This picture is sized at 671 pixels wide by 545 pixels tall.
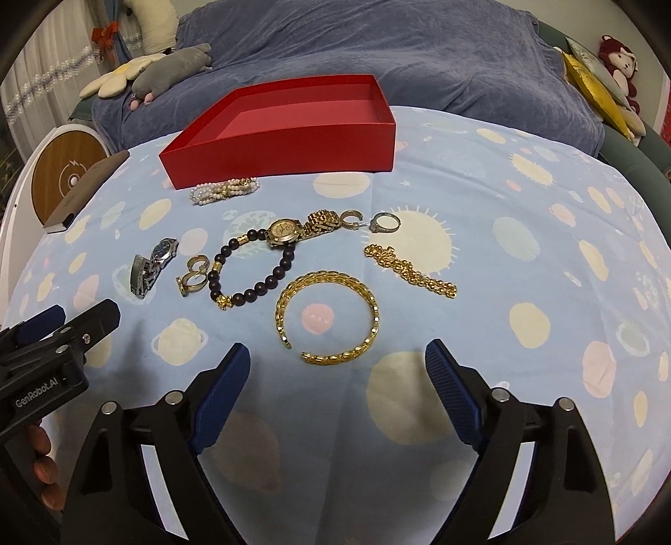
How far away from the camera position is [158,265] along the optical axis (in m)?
0.176

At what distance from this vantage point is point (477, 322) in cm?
13.7

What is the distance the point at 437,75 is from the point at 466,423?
2.914ft

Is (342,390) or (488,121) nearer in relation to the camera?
(342,390)

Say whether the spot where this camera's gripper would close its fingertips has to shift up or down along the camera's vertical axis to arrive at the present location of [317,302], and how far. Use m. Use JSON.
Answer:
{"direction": "up", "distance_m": 0.019}

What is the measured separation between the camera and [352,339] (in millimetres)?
137

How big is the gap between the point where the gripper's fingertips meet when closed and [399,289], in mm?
53

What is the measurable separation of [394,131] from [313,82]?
254 mm

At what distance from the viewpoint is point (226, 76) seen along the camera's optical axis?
0.675 metres

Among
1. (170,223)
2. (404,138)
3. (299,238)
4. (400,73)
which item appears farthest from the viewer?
(400,73)

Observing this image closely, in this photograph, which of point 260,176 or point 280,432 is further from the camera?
point 260,176

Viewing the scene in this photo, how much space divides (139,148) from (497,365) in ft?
2.110

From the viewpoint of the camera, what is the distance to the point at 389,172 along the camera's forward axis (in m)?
0.226

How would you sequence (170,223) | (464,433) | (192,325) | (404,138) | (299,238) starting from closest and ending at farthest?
(464,433), (192,325), (299,238), (170,223), (404,138)

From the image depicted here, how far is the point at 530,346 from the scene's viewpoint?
12.2cm

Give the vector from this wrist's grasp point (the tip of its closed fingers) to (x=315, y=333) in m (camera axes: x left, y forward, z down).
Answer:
(0.012, 0.011, -0.002)

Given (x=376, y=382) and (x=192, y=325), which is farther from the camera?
(x=192, y=325)

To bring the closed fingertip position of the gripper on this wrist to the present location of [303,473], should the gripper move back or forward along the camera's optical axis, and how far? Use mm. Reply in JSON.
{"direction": "back", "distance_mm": 34}

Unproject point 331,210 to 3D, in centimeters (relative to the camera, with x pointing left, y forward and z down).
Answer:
(0.3, 19.7, -4.8)

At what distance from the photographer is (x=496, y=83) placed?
56.4cm

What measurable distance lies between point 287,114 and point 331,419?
39.1 centimetres

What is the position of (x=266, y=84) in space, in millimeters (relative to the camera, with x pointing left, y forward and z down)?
(114, 336, -312)

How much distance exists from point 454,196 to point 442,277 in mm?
92

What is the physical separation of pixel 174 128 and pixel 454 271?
104.8 centimetres

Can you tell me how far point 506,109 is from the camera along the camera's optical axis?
1.915 feet

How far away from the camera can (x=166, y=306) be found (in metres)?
0.156

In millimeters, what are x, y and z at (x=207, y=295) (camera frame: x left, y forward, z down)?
(87, 159, 16)
